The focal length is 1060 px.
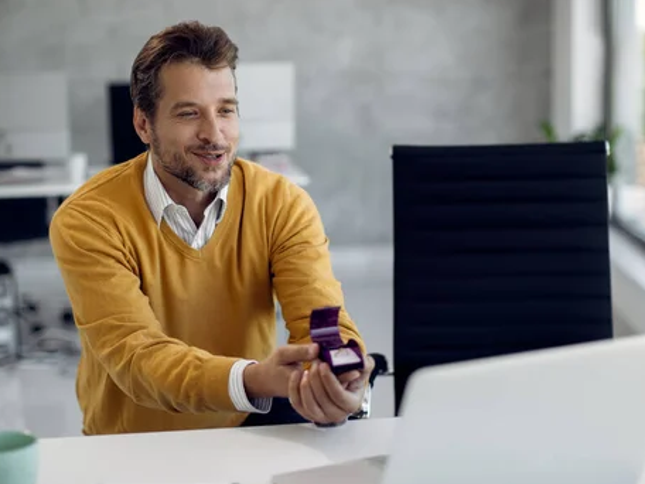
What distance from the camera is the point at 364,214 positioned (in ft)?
20.7

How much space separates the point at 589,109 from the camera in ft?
18.6

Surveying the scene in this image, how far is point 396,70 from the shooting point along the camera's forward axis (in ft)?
20.1

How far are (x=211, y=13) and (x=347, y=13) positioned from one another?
30.1 inches

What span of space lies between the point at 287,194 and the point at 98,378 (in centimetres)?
51

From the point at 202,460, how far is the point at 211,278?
1.93 feet

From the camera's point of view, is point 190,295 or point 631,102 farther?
point 631,102

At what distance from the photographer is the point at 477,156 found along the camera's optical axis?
2124 millimetres

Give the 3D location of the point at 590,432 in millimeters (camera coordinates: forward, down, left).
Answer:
(1200, 216, -305)

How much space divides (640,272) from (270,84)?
182 centimetres

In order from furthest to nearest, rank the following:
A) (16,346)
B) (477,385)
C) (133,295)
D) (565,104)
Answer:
(565,104)
(16,346)
(133,295)
(477,385)

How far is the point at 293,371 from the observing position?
1599mm

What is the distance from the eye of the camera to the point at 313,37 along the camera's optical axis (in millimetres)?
6045

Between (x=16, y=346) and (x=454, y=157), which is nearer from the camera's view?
(x=454, y=157)

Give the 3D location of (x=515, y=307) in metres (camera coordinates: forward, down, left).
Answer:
(2.14, 0.13, -0.39)

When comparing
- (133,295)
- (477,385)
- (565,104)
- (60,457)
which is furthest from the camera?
(565,104)

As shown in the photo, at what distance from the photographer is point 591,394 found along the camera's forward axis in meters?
1.15

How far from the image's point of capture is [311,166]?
623 cm

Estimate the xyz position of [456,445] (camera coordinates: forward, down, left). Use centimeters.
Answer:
(110, 21, -14)

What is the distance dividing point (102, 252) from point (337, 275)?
4299mm

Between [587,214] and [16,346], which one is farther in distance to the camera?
[16,346]

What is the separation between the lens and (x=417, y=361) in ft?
6.95

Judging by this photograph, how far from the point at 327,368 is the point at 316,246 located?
0.58 metres
